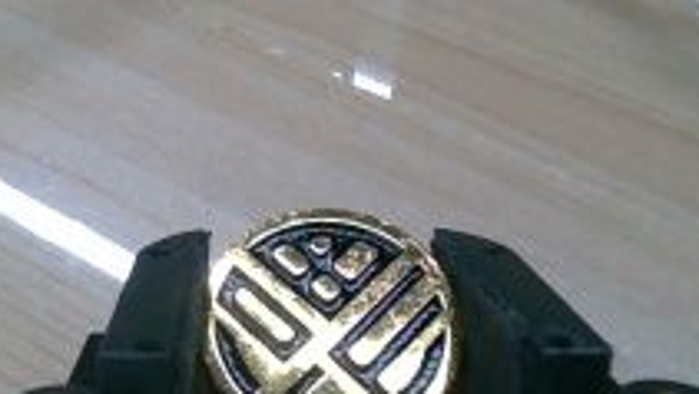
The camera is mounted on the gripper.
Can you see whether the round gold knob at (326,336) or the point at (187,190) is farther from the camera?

the point at (187,190)

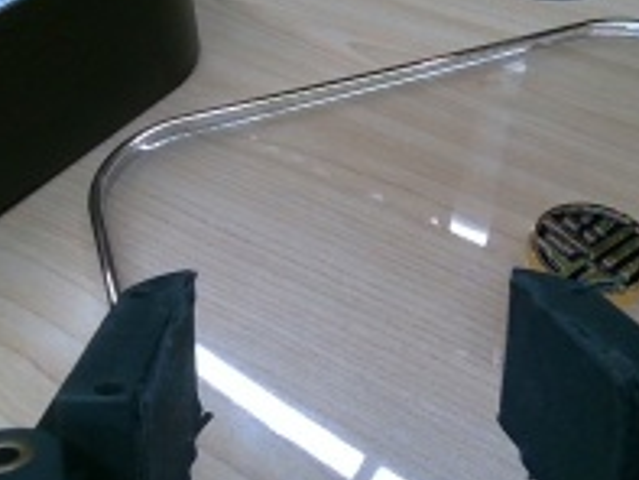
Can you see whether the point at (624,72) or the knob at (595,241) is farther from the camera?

the point at (624,72)

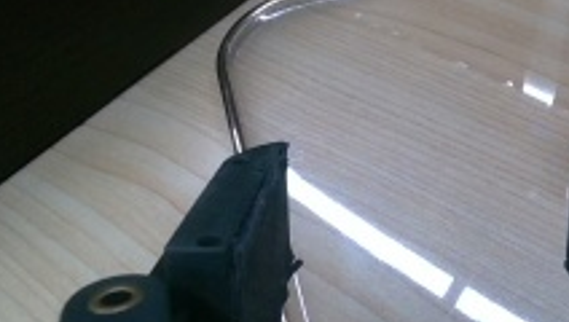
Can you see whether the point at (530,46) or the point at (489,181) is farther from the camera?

the point at (530,46)

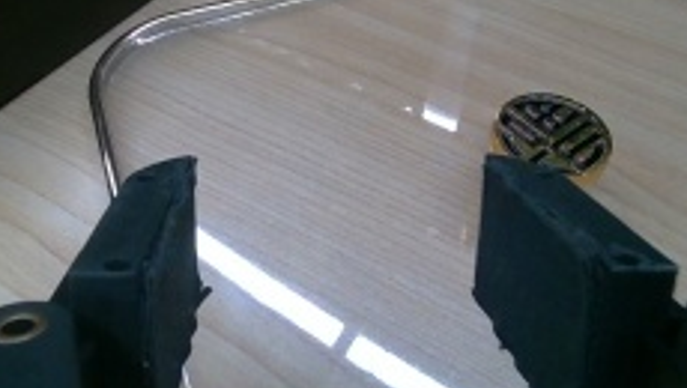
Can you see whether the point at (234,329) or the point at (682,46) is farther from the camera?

the point at (682,46)

